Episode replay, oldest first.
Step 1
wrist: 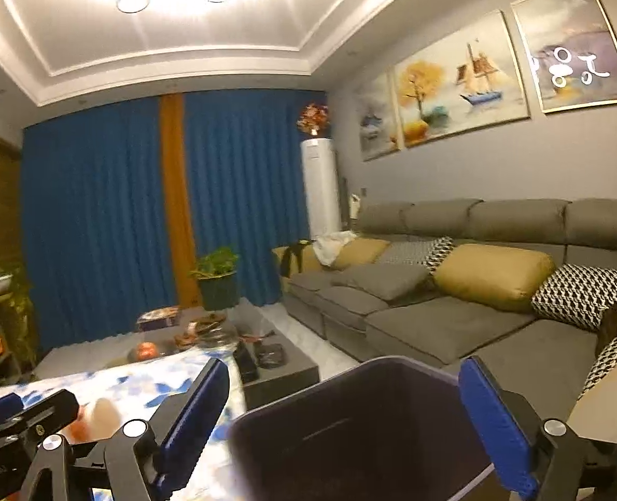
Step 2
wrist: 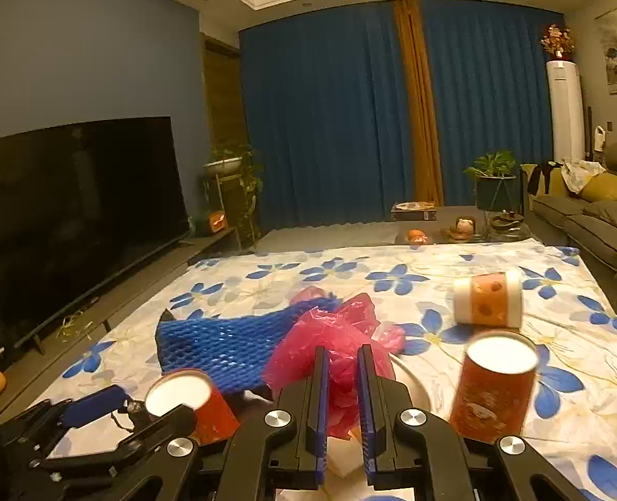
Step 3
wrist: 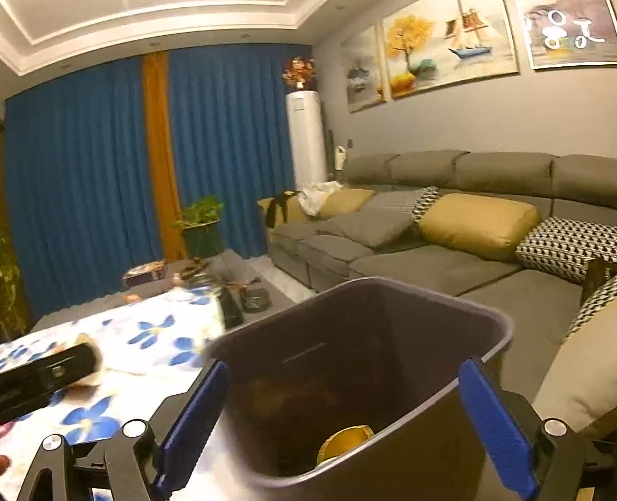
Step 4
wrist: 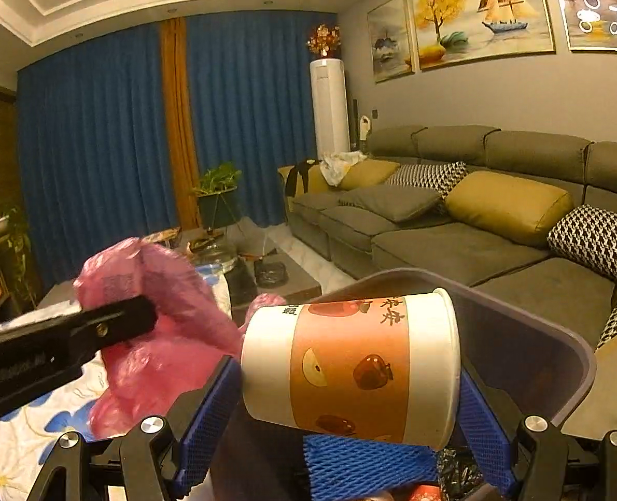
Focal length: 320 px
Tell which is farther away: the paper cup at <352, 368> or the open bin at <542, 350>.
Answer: Of the pair the paper cup at <352, 368> and the open bin at <542, 350>, the one farther out is the open bin.
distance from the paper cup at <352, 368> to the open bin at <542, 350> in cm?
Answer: The distance separating the paper cup at <352, 368> and the open bin at <542, 350> is roughly 16 cm.
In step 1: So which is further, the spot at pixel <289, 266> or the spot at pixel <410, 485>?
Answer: For the spot at pixel <289, 266> versus the spot at pixel <410, 485>, the deeper object is the spot at pixel <289, 266>.
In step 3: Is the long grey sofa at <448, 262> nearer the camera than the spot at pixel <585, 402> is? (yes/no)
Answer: no
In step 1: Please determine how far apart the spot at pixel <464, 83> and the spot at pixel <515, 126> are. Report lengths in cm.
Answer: Taking depth into account, the spot at pixel <464, 83> and the spot at pixel <515, 126> are 52 cm apart.
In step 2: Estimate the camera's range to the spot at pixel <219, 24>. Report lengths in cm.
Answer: The spot at pixel <219, 24> is at a depth of 266 cm.
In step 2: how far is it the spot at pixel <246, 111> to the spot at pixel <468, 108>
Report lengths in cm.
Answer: In the real scene, the spot at pixel <246, 111> and the spot at pixel <468, 108> are separated by 234 cm, point to point.
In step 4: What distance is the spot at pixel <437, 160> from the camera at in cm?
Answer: From where the picture was taken, the spot at pixel <437, 160> is about 201 cm away.
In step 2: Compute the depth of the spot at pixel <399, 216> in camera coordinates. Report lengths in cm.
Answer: From the lens, the spot at pixel <399, 216> is about 174 cm away.
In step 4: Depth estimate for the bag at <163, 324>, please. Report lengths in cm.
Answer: In camera coordinates, the bag at <163, 324> has a depth of 14 cm.
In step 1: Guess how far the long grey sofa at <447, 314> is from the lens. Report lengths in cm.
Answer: The long grey sofa at <447, 314> sits 135 cm from the camera.
